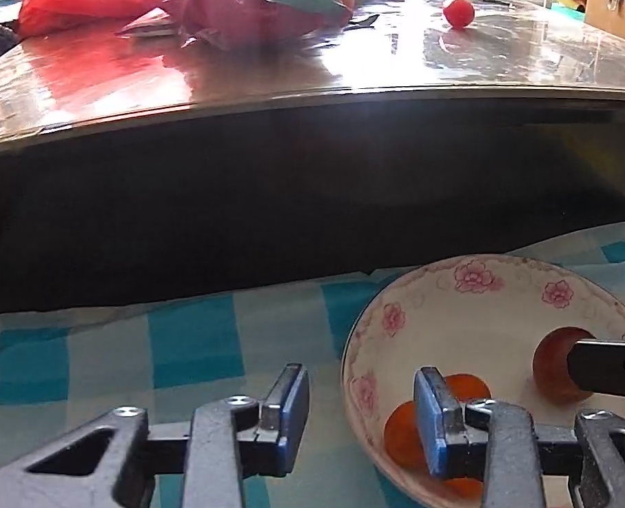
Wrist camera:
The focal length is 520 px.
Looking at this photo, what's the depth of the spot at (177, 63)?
approx. 0.306 metres
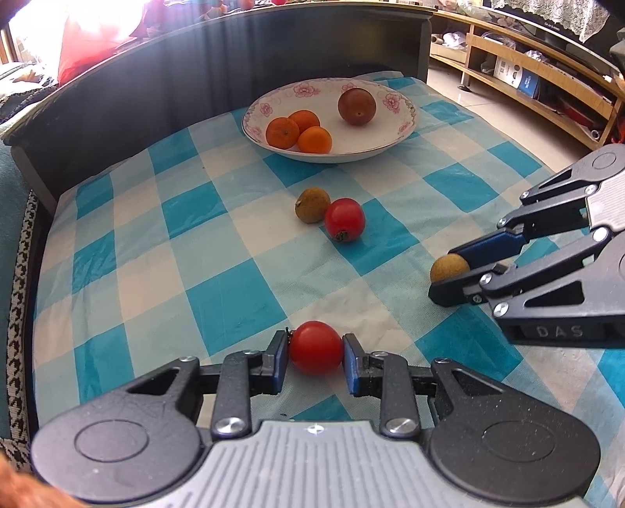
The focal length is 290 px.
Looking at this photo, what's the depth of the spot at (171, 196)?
approx. 0.249 metres
